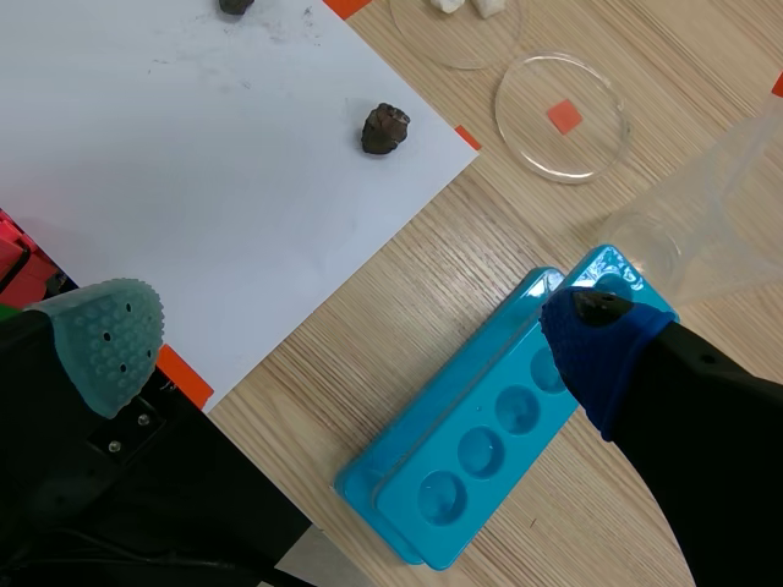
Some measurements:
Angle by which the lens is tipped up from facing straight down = 16°
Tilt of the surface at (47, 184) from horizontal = 1°
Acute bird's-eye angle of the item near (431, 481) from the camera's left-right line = 46°
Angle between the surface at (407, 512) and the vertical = 85°
